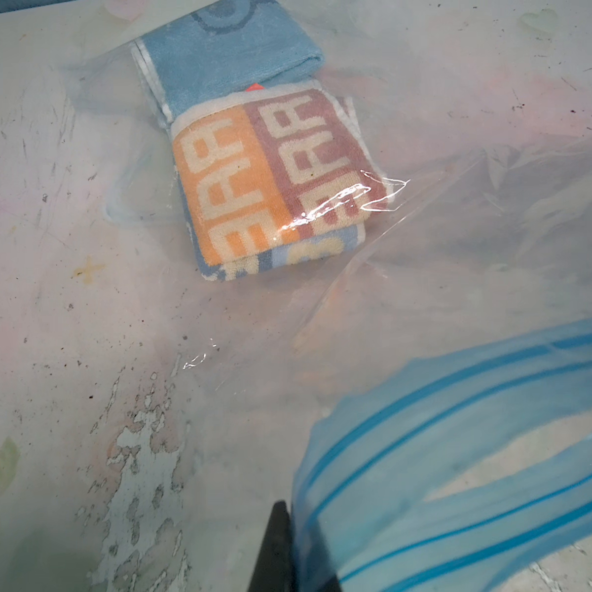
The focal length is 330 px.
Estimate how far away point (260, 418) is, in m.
0.209
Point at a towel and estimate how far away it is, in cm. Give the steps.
Location: (239, 44)
Endpoints: (145, 78), (300, 27)
Size in the image = sqrt((300 - 145)^2 + (78 - 27)^2) = 163 px
True size ≈ 13.9 cm
Distance = focal length * true size / size in the image = 330 * 13.9 / 163 = 28.1 cm
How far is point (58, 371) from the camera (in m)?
0.226
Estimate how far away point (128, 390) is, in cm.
21.9
